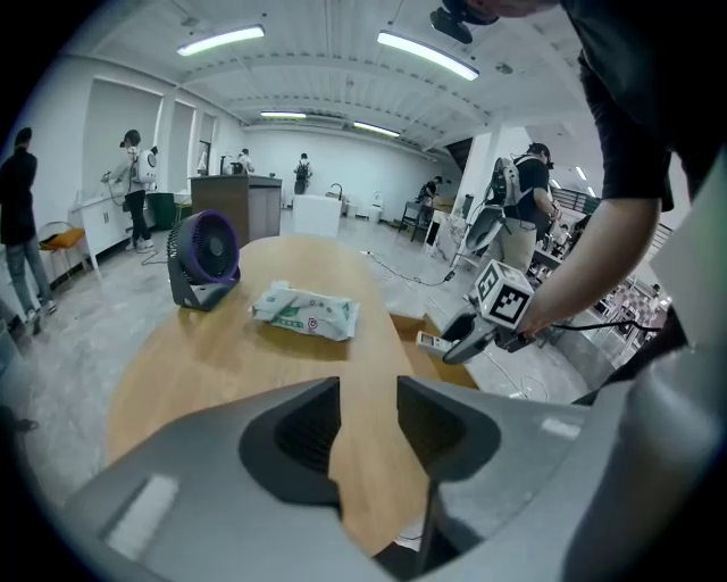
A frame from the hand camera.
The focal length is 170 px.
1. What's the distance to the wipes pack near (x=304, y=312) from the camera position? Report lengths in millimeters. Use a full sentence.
In this image, the depth of the wipes pack near (x=304, y=312) is roughly 287 millimeters.
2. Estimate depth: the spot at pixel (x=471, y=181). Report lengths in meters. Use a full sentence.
The estimated depth of the spot at pixel (x=471, y=181) from the camera is 2.825 meters.
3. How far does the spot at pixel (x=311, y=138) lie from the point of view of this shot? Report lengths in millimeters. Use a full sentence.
Relative to the camera, the spot at pixel (x=311, y=138) sits at a depth of 3662 millimeters.
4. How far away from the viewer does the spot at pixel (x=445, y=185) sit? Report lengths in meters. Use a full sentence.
Measured from the camera, the spot at pixel (x=445, y=185) is 4.788 meters away.
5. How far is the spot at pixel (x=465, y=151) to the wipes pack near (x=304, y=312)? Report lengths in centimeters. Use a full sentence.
Taking depth into account, the spot at pixel (x=465, y=151) and the wipes pack near (x=304, y=312) are 533.5 centimeters apart.
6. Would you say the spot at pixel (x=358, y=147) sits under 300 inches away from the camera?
Yes.
